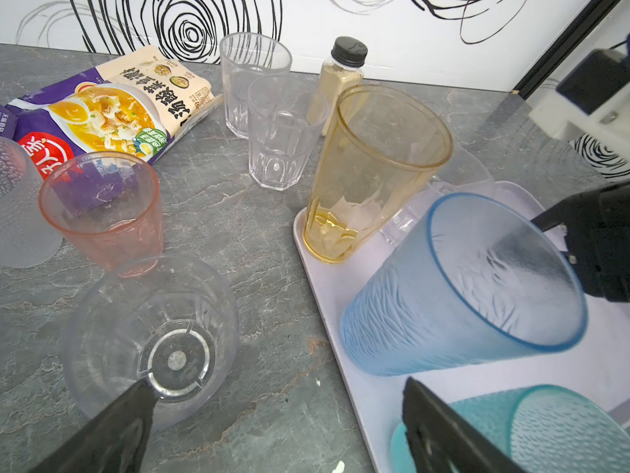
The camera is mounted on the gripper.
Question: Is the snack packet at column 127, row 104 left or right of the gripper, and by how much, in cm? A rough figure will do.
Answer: left by 17 cm

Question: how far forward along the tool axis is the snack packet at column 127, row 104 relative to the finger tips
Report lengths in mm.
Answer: roughly 286 mm

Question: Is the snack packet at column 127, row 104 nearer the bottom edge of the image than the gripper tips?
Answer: no

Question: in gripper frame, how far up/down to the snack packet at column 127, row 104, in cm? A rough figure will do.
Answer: up by 8 cm

